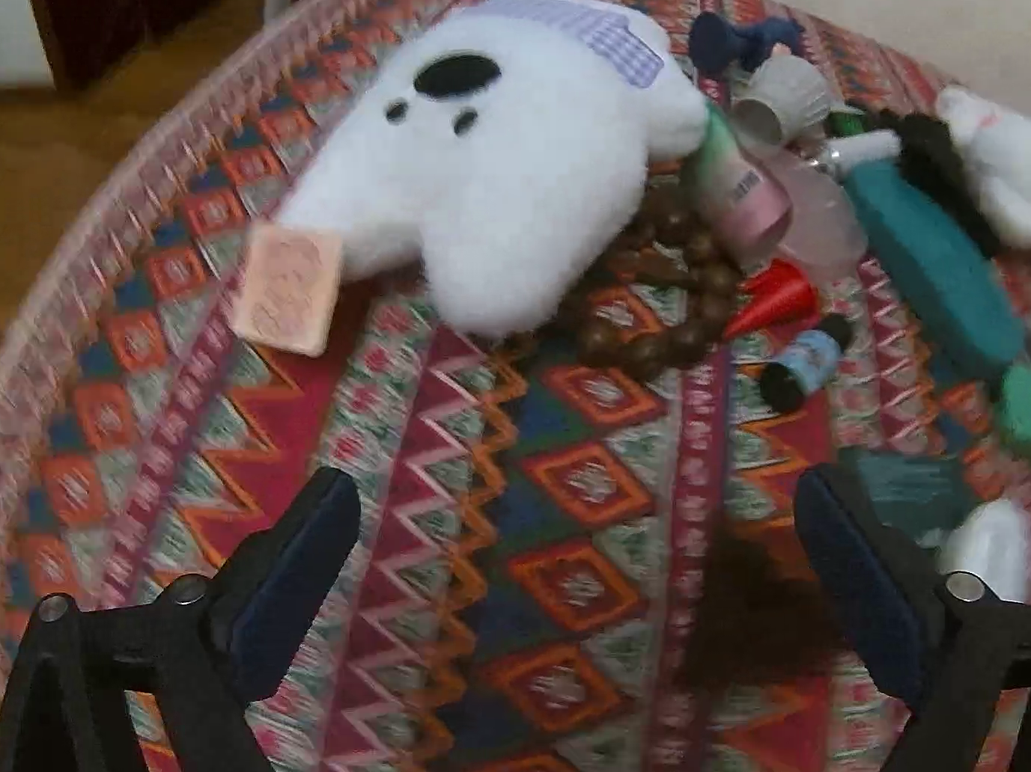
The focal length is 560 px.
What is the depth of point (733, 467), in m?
0.216
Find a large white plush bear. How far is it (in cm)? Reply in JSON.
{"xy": [499, 170], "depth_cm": 17.9}
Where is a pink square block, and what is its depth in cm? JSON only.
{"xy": [285, 290], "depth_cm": 17.8}
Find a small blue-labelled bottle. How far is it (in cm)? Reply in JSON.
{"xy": [806, 361], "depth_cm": 23.2}
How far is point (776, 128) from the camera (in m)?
0.324
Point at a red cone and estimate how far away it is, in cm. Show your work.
Position in the image: (776, 301)
Endpoints: (757, 275), (772, 324)
Span in pixels = √((772 - 757)² + (324 - 275)²) = 51 px
True span ≈ 2.5 cm
Depth = focal length × true span / span in pixels = 560 × 2.5 / 51 = 27.5 cm
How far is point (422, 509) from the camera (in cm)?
18.2
